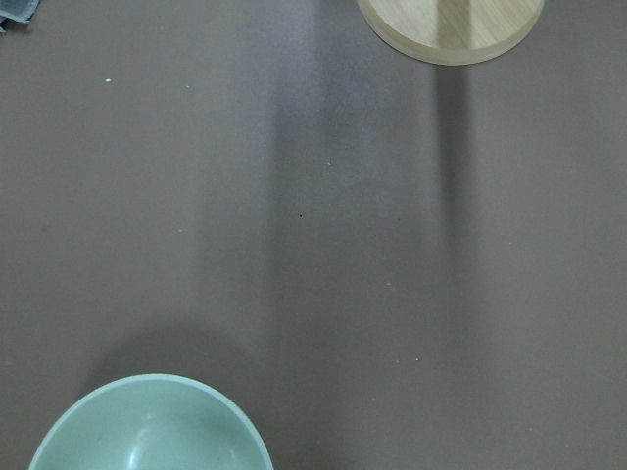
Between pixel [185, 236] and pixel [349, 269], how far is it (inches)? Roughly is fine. 5 inches
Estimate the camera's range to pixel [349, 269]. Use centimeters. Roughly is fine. 31 centimeters
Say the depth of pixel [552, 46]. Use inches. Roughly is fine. 14 inches
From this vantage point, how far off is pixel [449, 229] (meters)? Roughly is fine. 0.32 meters
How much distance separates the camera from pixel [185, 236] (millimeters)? 322 millimeters
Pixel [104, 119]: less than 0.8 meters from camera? Yes
